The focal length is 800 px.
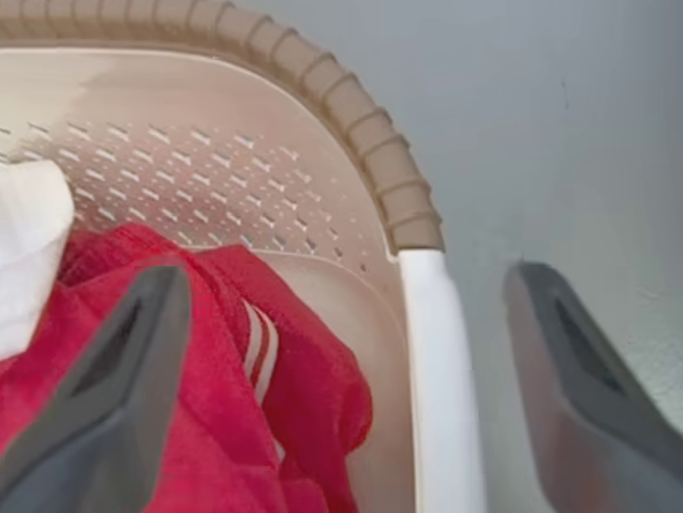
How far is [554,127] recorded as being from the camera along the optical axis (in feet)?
0.964

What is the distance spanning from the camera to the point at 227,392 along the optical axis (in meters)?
0.208

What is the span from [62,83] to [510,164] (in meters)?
0.167

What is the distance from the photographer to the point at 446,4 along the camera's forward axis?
314mm

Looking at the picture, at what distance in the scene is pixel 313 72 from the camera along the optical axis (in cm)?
16.6

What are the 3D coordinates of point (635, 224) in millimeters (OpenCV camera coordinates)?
(103, -11, 280)

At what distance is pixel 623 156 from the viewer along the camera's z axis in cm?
28.6

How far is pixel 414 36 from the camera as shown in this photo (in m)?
0.314

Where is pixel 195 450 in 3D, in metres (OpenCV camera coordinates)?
(-0.037, 0.050, 0.203)

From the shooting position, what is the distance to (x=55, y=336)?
207 mm

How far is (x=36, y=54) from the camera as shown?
0.184m

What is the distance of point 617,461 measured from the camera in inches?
3.03

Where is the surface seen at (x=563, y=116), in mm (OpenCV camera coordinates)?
(82, -52, 294)
